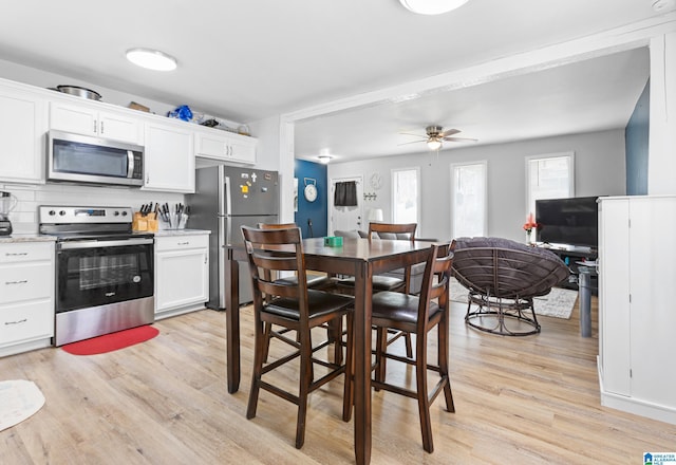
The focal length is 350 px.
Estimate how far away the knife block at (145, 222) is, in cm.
376.4
